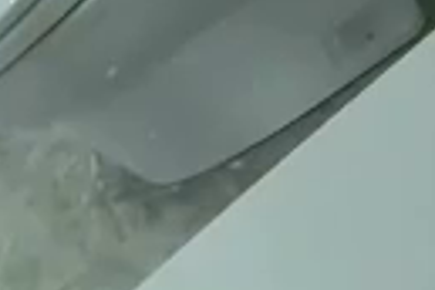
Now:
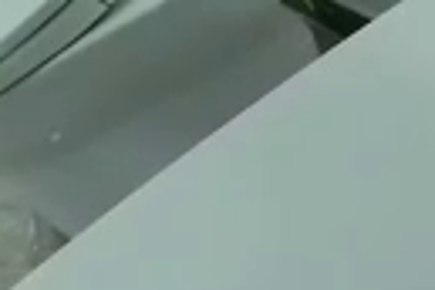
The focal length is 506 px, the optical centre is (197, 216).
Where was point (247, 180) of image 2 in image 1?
[389, 202]
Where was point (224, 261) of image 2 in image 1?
out of view
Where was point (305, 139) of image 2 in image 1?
out of view
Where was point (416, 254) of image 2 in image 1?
out of view
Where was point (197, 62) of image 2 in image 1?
out of view
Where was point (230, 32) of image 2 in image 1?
out of view
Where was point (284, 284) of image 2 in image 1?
out of view
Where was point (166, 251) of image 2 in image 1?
out of view
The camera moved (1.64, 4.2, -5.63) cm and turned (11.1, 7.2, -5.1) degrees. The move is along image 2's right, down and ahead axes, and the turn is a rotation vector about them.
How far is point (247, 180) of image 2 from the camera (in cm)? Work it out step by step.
In image 1: (389, 202)
Lens distortion: too large to triangulate
Estimated depth ≈ 20.1 cm
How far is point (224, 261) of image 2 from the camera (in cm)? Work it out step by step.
In image 1: out of view, so can't triangulate
Estimated depth ≈ 18.1 cm
